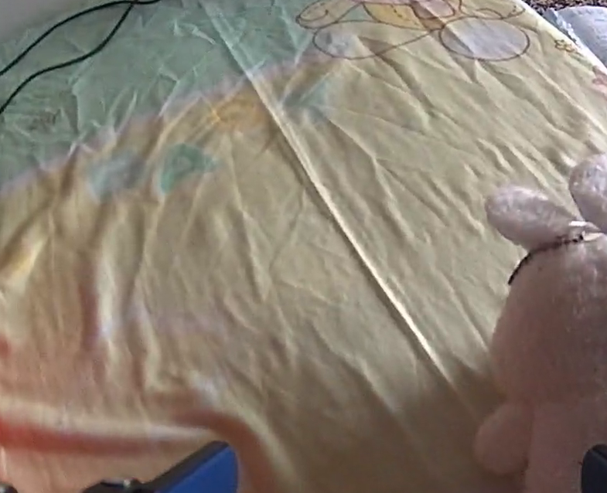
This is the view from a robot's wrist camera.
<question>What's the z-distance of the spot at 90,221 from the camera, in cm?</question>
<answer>32.6</answer>
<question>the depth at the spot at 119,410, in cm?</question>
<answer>24.8</answer>
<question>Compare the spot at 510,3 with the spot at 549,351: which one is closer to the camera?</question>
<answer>spot at 549,351</answer>
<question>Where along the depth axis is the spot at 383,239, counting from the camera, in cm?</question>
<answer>28.4</answer>
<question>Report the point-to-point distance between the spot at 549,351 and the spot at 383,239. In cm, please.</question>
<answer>12.3</answer>
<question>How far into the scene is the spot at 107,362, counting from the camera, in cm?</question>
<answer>26.5</answer>
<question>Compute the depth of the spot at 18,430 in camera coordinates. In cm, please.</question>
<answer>24.9</answer>
